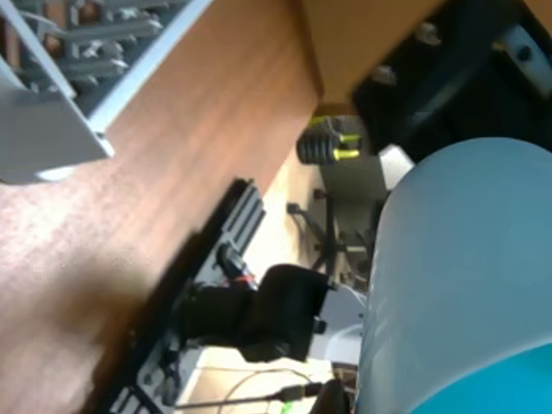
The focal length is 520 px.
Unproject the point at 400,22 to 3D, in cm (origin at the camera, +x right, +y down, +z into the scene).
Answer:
(20.0, -29.5, 80.7)

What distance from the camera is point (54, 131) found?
342 millimetres

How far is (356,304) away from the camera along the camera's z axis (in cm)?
48.7

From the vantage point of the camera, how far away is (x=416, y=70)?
0.151m

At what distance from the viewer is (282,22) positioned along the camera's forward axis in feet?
2.617

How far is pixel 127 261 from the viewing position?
0.505m

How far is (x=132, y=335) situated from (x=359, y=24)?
60.3 centimetres

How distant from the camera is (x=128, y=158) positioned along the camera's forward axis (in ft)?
1.674

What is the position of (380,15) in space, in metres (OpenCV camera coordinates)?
(0.169, -0.309, 0.817)

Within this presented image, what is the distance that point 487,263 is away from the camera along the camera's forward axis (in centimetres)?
8.2

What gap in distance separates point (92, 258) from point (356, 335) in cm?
24.1

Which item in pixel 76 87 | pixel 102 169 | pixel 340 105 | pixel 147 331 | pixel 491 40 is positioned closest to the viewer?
pixel 491 40

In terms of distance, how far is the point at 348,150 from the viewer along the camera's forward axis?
9.151 feet

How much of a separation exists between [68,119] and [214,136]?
1.019ft

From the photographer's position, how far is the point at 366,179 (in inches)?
113.05

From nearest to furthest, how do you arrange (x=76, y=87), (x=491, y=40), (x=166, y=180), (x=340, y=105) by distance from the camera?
(x=491, y=40) → (x=76, y=87) → (x=166, y=180) → (x=340, y=105)

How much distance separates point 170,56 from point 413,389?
543 mm

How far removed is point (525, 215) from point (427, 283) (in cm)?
2.4

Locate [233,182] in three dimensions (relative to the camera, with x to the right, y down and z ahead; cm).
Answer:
(-5.0, -3.1, 66.8)

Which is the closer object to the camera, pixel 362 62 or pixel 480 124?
pixel 480 124

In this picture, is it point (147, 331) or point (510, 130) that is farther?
point (147, 331)

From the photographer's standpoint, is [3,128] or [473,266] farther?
[3,128]
